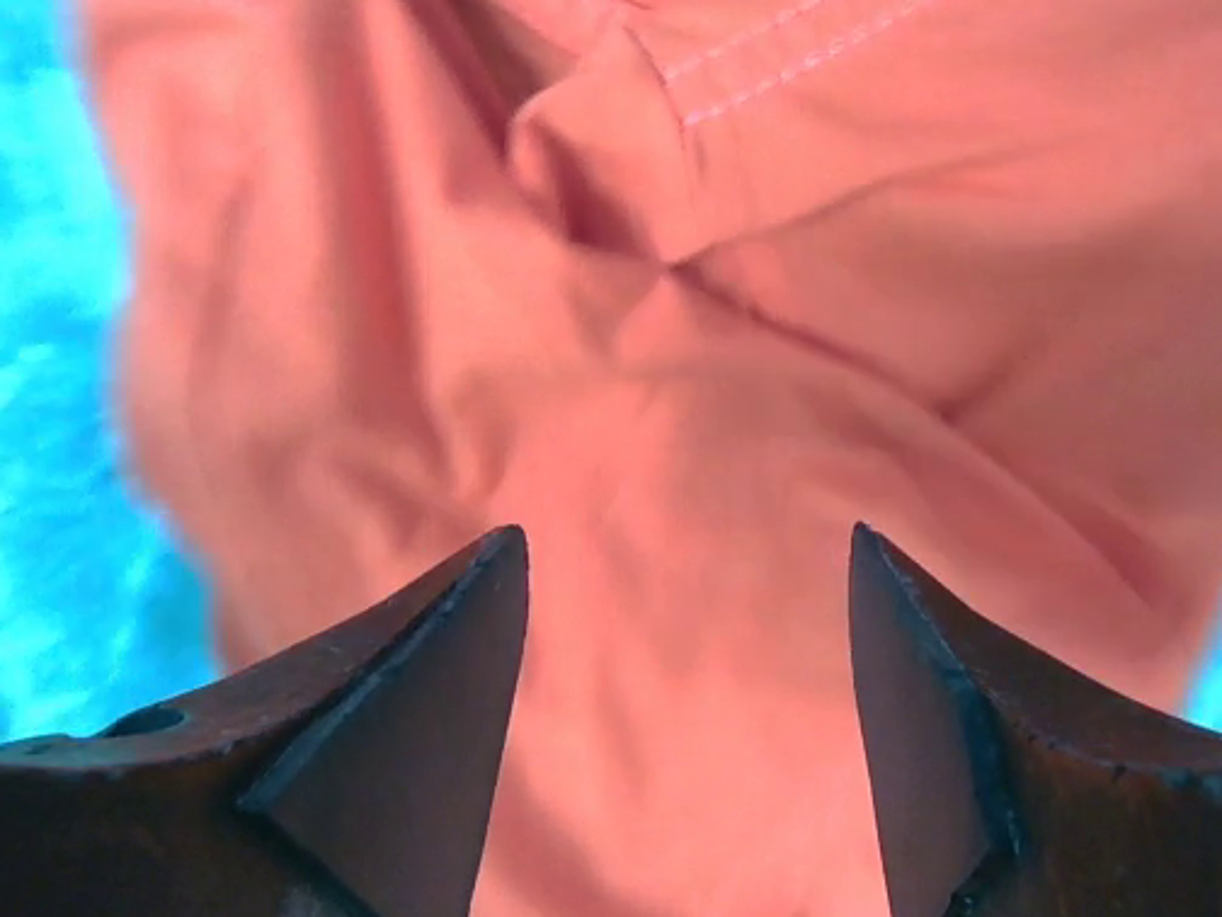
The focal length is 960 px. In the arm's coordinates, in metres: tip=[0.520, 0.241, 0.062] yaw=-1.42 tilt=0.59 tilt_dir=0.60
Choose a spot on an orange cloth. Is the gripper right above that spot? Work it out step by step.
Orange cloth: at (583, 217)
Spot straight below the gripper: (741, 469)
Gap right in the image ≈ -0.024 m
Gap up in the image ≈ 0.047 m
Image right, in the arm's axes = (cos(yaw), sin(yaw)) = (cos(-1.42), sin(-1.42)) = (0.150, -0.989)
Image up, in the arm's axes = (-sin(yaw), cos(yaw)) = (0.989, 0.150)
Move = gap right × image right + gap up × image up = -0.024 × (0.150, -0.989) + 0.047 × (0.989, 0.150) = (0.043, 0.031) m
New position = tip + move = (0.520, 0.241) + (0.043, 0.031) = (0.563, 0.272) m
Length of the move = √(0.043² + 0.031²) = 0.053 m
Lined up (within 0.02 m)? 0.053 ≥ 0.02, so no
